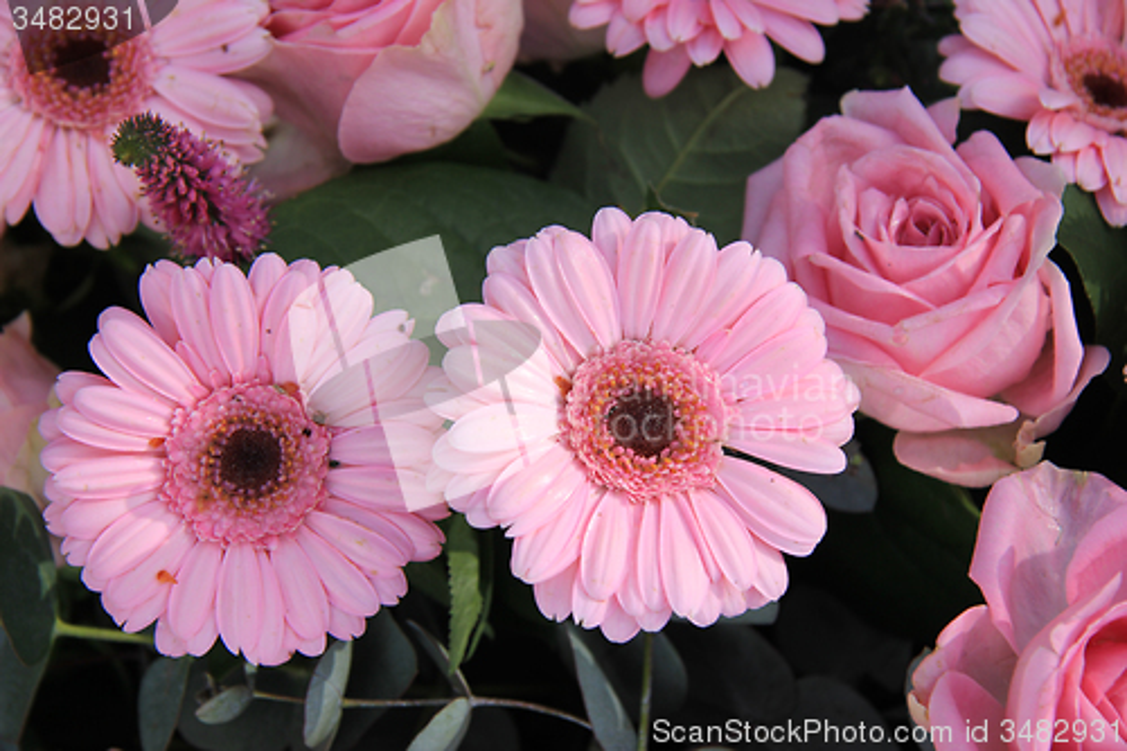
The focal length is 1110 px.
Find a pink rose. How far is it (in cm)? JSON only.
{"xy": [929, 280], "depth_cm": 24.1}
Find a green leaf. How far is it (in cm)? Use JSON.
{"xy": [424, 215], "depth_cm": 27.7}
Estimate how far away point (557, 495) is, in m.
0.225
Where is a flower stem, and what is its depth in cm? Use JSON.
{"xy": [440, 702], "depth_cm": 24.7}
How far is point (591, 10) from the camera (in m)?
0.271
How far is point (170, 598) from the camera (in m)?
0.224
